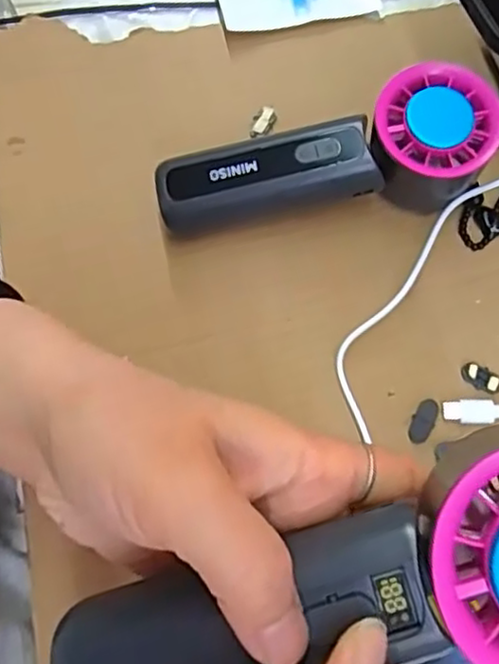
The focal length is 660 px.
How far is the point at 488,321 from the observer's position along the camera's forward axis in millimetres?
292

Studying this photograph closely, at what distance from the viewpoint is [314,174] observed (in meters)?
0.32

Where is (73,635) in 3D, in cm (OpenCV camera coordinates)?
(-4.5, 7.7, 19.9)

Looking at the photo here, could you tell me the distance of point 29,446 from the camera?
8.46 inches

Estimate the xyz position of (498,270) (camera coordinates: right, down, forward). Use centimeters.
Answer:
(11.2, -2.8, 28.7)

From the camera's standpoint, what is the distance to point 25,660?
330 millimetres

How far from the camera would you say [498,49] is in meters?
0.28

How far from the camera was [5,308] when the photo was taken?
241 mm

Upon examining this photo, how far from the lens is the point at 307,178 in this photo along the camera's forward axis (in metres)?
0.32

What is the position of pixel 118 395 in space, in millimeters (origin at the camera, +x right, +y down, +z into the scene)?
(-34, 16, 193)

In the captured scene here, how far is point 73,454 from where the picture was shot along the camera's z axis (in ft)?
0.61

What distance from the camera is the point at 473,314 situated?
292 mm
